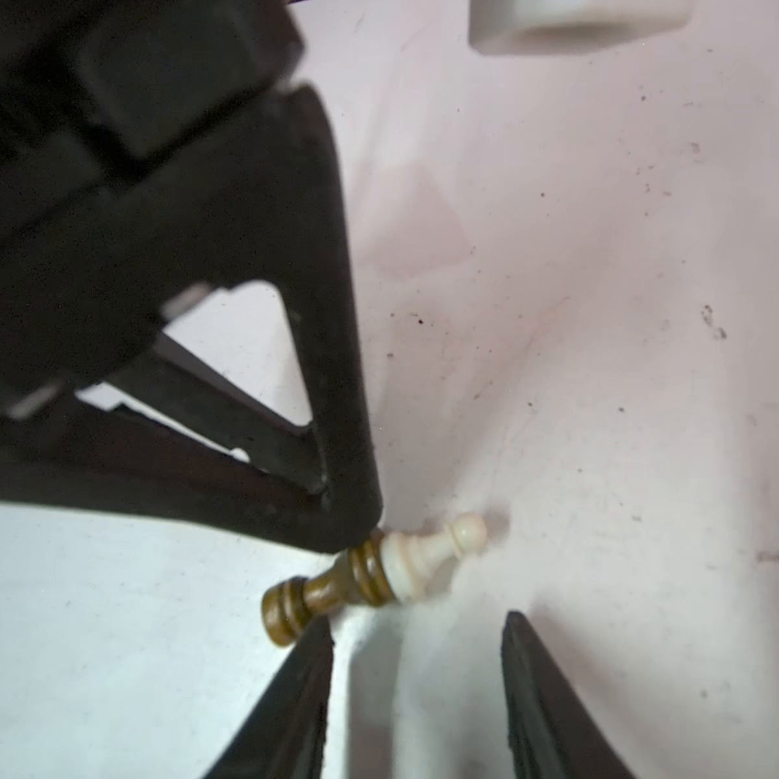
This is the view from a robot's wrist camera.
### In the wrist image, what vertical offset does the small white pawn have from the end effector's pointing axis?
up: 0.7 centimeters

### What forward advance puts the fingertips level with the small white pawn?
1.5 centimeters

